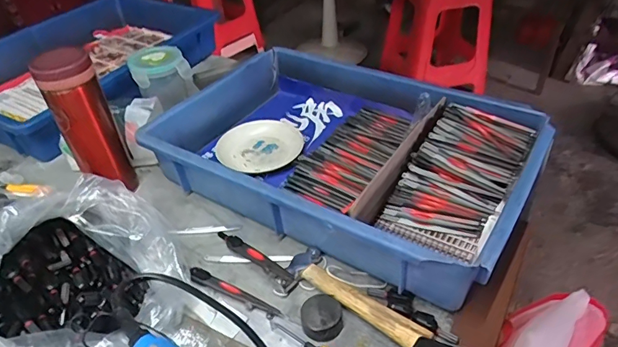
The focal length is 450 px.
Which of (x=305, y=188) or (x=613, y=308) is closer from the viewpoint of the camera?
(x=305, y=188)

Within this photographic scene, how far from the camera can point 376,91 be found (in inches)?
26.29

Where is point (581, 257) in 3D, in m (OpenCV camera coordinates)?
(0.769, 0.237, 1.265)

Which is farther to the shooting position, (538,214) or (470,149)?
(538,214)

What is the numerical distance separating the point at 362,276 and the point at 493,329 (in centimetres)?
14.5

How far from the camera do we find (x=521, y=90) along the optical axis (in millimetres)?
2309

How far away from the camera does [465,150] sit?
1.746 feet

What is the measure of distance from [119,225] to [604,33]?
2182 mm

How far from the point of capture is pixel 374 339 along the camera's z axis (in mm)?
411

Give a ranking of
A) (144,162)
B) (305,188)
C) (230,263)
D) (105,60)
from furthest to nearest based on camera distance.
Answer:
(105,60)
(144,162)
(305,188)
(230,263)

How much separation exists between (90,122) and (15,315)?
9.02 inches

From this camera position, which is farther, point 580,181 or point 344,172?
point 580,181

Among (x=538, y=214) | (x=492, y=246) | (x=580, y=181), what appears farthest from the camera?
(x=580, y=181)

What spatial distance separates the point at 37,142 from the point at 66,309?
31.2 cm

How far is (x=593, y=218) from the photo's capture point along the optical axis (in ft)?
4.53

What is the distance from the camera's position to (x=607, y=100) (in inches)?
69.44

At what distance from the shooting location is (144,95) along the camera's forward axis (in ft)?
2.25

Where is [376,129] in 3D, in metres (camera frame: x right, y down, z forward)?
(0.096, -0.062, 0.636)

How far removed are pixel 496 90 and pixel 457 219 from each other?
2137 millimetres

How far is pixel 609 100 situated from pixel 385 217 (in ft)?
5.52

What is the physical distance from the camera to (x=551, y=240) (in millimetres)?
1275

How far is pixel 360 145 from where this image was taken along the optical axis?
60.3 cm

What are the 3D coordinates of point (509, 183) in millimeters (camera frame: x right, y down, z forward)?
(229, 12, 512)
